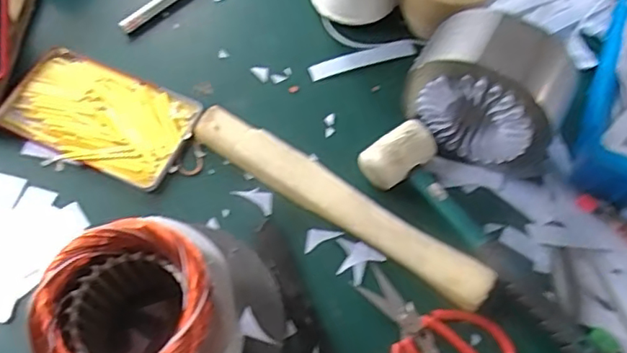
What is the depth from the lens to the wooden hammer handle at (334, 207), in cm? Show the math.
Edges: (201, 115), (488, 296)
Real size parallel to the image plane ≈ 34.5 cm
Apparent size = √((488 - 201)² + (296 - 115)²) = 339 px
Focal length ≈ 570 px
Depth = focal length · real size / apparent size = 570 · 34.5 / 339 = 58.0 cm
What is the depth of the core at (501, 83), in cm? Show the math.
Edges: (415, 58), (560, 127)
Real size parallel to the image plane ≈ 16.3 cm
Apparent size = √((560 - 415)² + (127 - 58)²) = 161 px
Depth = focal length · real size / apparent size = 570 · 16.3 / 161 = 57.7 cm
